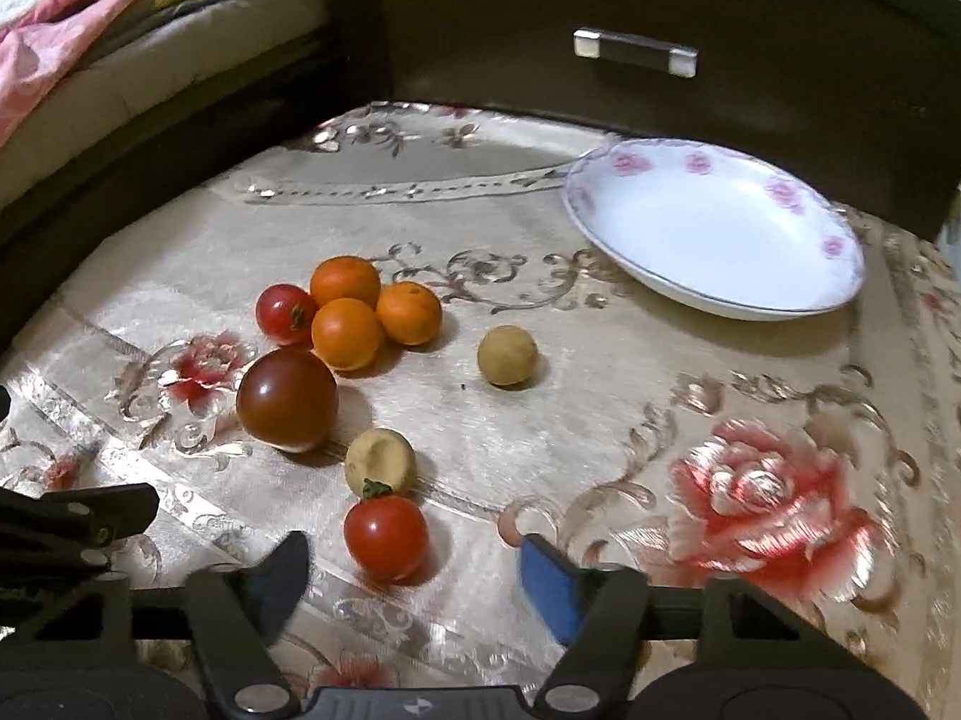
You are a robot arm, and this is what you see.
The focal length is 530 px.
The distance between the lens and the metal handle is 28.3 cm.
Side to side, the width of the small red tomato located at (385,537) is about 3.0 cm.
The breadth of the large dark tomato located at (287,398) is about 4.0 cm.
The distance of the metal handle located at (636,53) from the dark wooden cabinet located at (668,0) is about 5.2 cm.
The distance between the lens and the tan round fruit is 18.7 cm.
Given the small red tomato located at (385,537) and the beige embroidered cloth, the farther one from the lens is the beige embroidered cloth.
